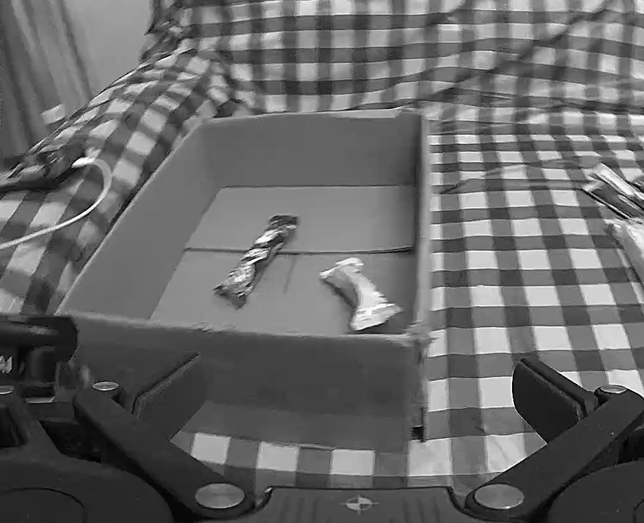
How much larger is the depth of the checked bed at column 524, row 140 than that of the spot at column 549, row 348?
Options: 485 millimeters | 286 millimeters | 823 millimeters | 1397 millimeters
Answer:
286 millimeters
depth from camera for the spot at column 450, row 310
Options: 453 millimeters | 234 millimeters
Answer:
453 millimeters
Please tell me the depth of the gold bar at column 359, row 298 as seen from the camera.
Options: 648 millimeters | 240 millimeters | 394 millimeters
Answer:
394 millimeters
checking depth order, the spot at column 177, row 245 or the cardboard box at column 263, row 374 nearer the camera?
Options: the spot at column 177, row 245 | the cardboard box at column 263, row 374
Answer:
the cardboard box at column 263, row 374
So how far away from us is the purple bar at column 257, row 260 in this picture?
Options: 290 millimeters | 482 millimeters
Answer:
482 millimeters
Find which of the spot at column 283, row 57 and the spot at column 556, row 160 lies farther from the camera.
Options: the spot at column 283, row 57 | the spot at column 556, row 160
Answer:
the spot at column 283, row 57
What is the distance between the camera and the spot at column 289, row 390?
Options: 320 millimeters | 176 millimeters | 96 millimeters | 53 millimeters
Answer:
320 millimeters
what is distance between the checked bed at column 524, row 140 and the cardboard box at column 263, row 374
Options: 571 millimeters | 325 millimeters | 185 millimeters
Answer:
571 millimeters
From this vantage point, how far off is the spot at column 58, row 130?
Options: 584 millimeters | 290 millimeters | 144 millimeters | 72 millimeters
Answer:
584 millimeters
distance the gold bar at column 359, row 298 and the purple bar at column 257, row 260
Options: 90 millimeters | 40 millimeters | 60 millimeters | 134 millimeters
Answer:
134 millimeters
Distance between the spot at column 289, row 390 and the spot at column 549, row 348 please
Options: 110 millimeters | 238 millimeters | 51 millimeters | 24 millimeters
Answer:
238 millimeters
